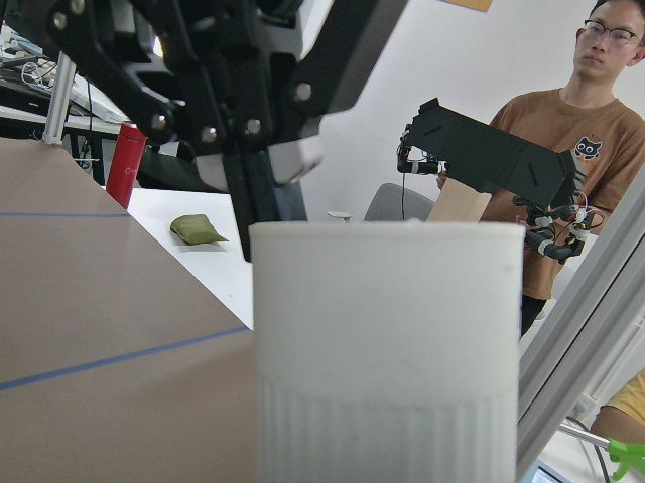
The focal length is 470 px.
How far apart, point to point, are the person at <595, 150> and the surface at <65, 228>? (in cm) 145.0 cm
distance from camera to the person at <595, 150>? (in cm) 143.0 cm
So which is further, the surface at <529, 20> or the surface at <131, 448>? the surface at <529, 20>
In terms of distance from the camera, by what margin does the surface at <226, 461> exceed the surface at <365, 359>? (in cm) 39.7 cm
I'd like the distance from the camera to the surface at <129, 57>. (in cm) 15.0 cm
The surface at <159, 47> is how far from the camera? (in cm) 14.4 cm
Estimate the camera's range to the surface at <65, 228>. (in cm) 83.2 cm
